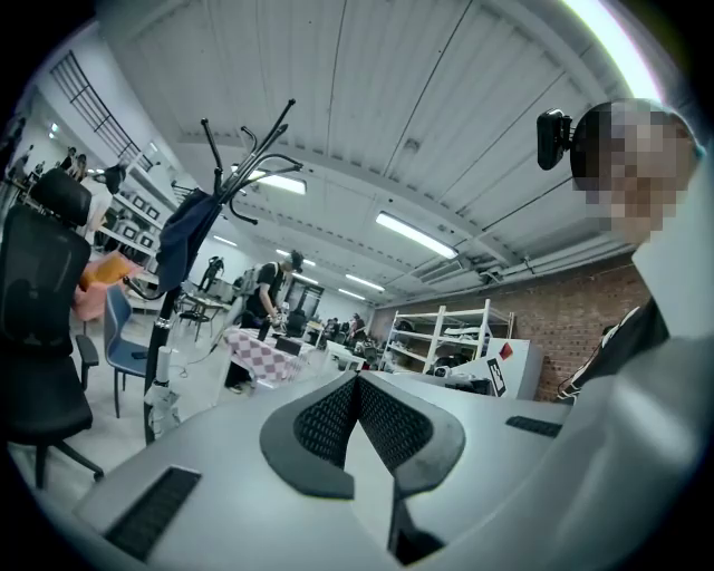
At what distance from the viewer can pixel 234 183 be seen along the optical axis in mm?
383

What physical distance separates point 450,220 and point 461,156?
765 mm

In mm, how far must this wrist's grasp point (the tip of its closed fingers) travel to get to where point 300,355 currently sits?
1412

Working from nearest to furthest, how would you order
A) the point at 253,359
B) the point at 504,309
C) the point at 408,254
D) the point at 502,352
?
the point at 253,359 → the point at 502,352 → the point at 504,309 → the point at 408,254

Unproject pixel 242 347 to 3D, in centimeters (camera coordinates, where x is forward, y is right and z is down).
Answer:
(112.1, -87.4, 47.0)

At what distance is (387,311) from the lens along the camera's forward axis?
5008 mm

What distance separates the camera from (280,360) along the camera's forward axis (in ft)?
3.666

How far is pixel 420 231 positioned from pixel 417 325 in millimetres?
2976

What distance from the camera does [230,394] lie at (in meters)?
1.347

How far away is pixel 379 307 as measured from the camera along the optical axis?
17.235ft

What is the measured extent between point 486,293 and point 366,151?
2.896 metres

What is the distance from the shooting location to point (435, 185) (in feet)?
5.298

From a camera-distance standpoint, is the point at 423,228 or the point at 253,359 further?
the point at 423,228

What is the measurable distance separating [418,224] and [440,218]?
565 millimetres

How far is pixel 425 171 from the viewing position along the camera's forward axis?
1.495m

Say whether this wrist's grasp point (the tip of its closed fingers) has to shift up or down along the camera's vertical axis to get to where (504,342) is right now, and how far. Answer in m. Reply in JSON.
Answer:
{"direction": "down", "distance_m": 0.554}

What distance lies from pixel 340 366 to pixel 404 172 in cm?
403.9

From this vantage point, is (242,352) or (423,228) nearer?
(242,352)

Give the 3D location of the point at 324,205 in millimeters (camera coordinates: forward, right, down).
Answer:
(2687, -539, -1390)

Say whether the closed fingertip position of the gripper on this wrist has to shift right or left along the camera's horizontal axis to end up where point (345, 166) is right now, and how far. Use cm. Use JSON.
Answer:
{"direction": "left", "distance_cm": 12.7}

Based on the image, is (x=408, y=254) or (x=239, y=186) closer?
(x=239, y=186)

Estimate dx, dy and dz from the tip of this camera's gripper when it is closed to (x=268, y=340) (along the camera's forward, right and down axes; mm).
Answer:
(1219, -764, 414)

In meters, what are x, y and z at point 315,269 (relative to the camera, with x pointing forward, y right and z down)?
(4.663, -1.144, -0.497)

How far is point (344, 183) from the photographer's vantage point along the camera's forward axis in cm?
202.8

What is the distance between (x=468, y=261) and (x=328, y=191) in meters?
2.484

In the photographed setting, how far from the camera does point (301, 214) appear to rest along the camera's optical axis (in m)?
3.156

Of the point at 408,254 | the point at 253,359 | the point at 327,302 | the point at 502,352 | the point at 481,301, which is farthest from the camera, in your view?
the point at 327,302
